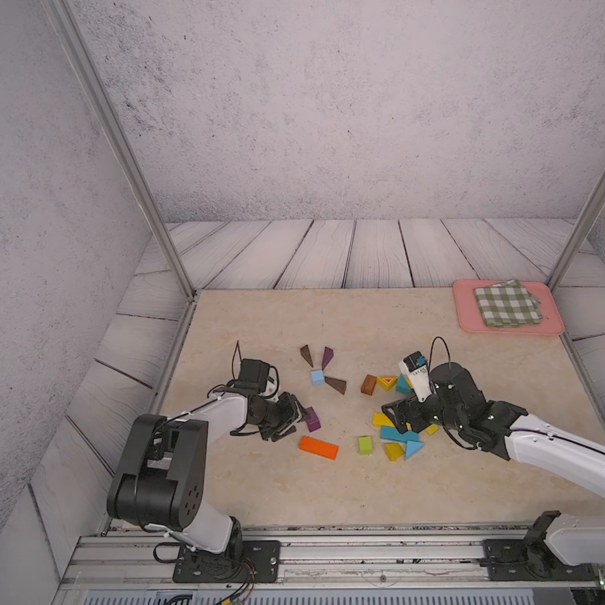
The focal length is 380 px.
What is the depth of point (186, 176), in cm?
98.0
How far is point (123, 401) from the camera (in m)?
0.915
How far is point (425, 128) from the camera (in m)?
0.895
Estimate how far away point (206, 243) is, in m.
1.138
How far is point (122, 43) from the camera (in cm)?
76.3
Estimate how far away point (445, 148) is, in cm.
93.3
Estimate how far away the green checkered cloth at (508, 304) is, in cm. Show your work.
Edge pixels: (479, 308), (538, 299)
Actual size ≈ 19.1 cm
Size in pixels = √((538 - 479)² + (308 - 299)²) = 60 px
Distance from the camera = focal length × actual size / size in pixels = 380 × 19.1 / 60 = 121.0 cm
